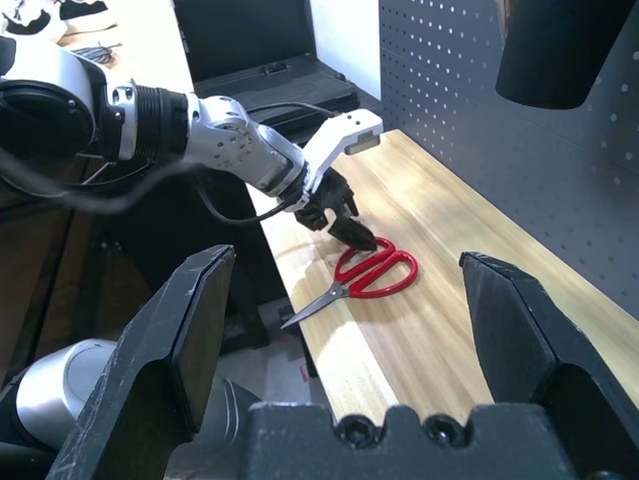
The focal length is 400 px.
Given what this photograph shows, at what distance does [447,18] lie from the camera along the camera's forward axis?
0.501 metres

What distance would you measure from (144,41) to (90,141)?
3.096 feet

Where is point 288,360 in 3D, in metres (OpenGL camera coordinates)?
(-0.085, -0.322, -1.073)

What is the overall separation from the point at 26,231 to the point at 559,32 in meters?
2.011

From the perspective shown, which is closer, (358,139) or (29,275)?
(358,139)

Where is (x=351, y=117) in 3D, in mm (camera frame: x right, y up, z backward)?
(33, 127, -418)

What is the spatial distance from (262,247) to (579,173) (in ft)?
2.683

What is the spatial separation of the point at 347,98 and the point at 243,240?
451 millimetres

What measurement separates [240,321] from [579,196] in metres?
0.851

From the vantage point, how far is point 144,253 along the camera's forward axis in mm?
954

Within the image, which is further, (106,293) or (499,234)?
(106,293)

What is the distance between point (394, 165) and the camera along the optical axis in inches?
24.96

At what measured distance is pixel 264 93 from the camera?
1170 mm

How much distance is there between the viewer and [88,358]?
321 millimetres

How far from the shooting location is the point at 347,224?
0.450 meters

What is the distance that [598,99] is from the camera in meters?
0.343

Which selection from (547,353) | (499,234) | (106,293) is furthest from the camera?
(106,293)

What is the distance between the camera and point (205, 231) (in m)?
0.955

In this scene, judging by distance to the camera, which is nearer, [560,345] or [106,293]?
[560,345]

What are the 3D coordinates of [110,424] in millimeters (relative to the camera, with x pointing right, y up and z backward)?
(-33, -29, -63)

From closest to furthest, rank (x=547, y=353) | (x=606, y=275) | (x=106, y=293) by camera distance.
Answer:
(x=547, y=353)
(x=606, y=275)
(x=106, y=293)

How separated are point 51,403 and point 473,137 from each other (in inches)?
20.76

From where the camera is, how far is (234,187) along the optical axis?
0.948 metres
